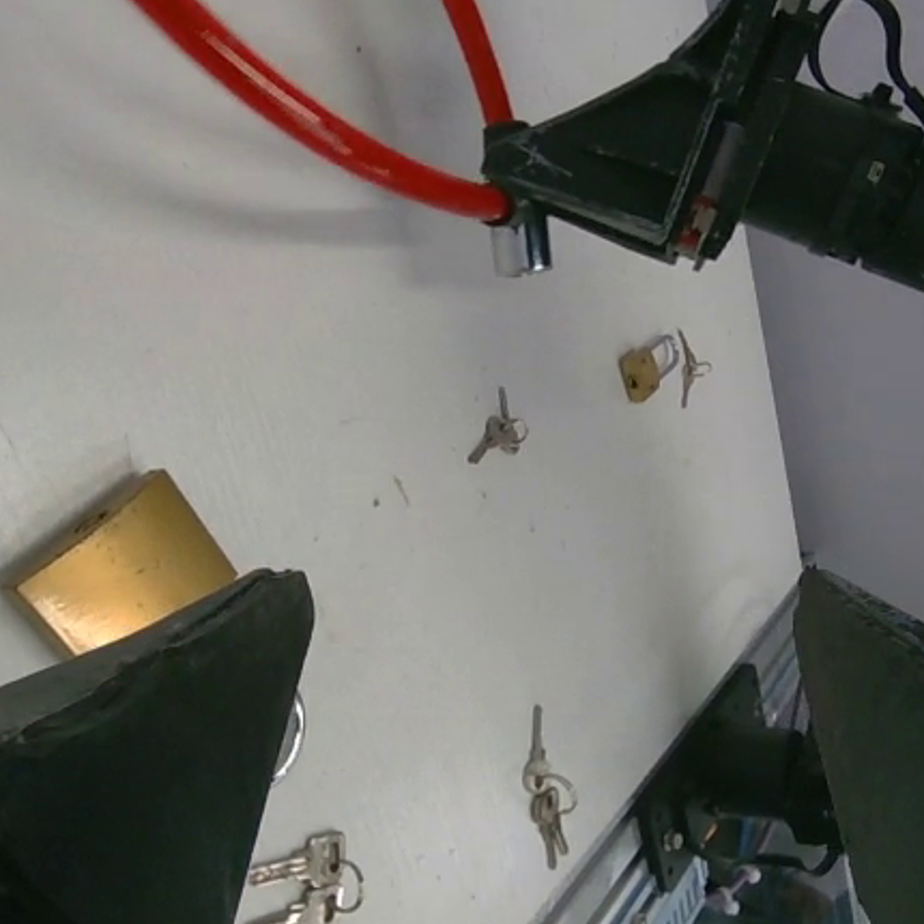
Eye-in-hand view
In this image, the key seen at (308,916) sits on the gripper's left.
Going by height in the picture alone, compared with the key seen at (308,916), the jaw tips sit higher.
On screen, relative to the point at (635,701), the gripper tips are higher.
